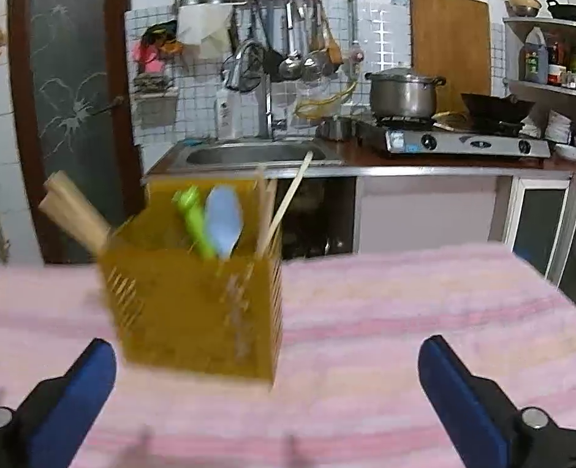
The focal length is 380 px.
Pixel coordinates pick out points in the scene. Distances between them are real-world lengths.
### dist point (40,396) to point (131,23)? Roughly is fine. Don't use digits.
one hundred sixty-four centimetres

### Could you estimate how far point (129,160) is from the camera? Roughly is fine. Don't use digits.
one hundred fifty-five centimetres

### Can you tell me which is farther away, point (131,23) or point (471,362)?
point (131,23)

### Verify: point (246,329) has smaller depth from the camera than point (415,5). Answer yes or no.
yes

